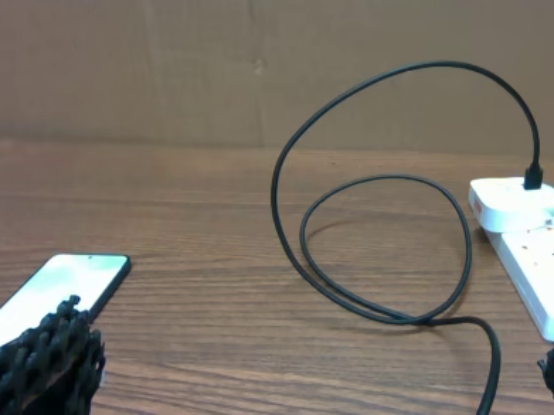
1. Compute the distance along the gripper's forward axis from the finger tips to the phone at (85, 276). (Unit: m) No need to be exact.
0.24 m
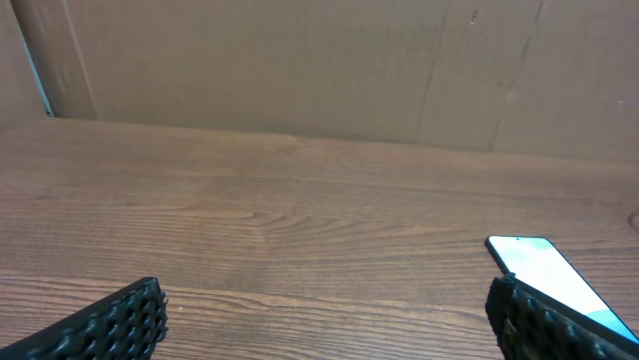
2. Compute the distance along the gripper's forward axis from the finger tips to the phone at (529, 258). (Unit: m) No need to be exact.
0.21 m
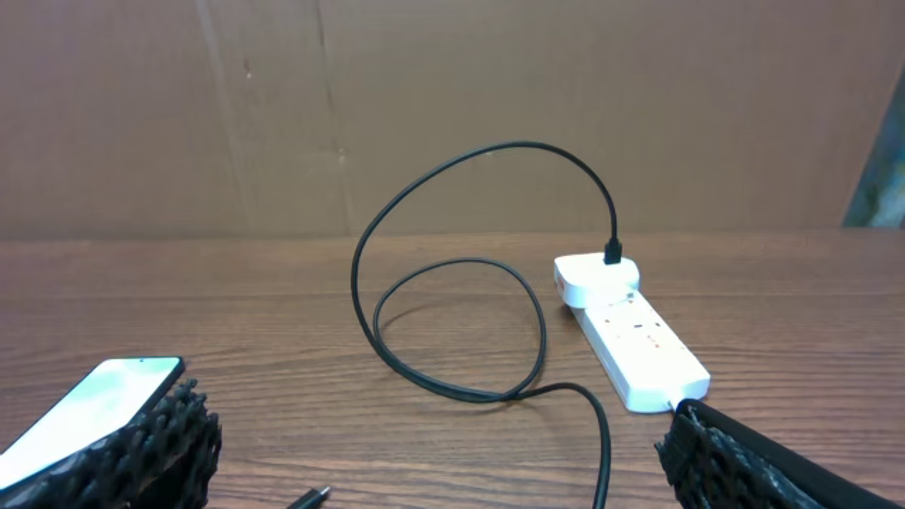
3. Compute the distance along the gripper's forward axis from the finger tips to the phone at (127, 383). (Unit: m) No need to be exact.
0.22 m
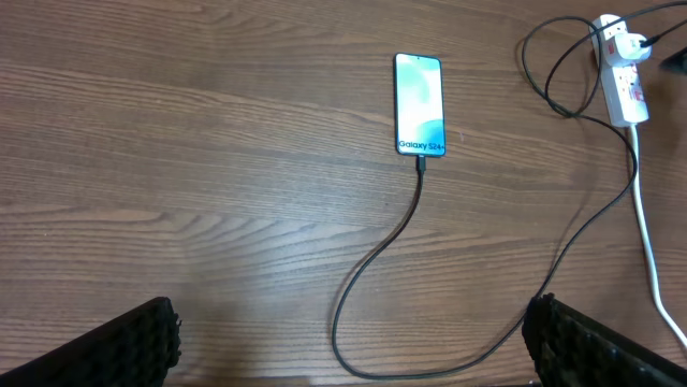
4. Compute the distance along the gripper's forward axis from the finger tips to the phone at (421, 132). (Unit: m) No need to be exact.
0.42 m
